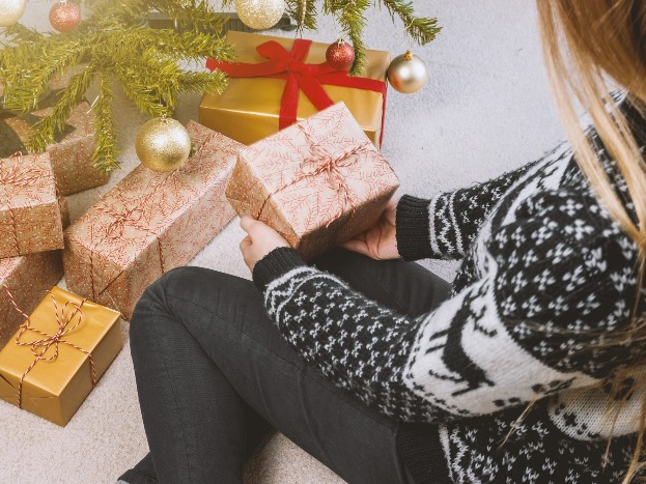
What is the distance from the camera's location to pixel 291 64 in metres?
1.38

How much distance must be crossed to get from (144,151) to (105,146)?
7 centimetres

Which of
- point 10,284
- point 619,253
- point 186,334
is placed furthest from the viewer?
point 10,284

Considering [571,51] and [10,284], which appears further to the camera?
[10,284]

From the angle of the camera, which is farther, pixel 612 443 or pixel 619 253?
pixel 612 443

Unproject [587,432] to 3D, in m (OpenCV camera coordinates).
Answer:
(0.25, 0.18, 0.65)

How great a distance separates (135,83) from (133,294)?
0.36 m

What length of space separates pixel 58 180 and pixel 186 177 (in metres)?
0.26

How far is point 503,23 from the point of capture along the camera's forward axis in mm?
1850

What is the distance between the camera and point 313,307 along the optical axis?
76 centimetres

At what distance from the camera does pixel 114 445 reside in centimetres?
110

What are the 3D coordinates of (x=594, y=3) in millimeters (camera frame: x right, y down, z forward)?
(203, -178, 520)

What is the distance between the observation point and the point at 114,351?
46.1 inches

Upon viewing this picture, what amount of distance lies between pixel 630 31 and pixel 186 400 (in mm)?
651

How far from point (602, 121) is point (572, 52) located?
0.23 feet

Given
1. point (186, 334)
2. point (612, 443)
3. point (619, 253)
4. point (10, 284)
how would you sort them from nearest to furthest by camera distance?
point (619, 253)
point (612, 443)
point (186, 334)
point (10, 284)

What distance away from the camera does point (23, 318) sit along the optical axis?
1.17m

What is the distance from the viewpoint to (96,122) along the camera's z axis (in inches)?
45.7

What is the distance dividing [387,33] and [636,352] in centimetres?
138

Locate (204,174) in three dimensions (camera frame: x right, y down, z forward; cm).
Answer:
(-21, -12, 124)

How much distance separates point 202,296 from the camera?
0.93 metres

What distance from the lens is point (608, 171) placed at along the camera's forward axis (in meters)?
0.52
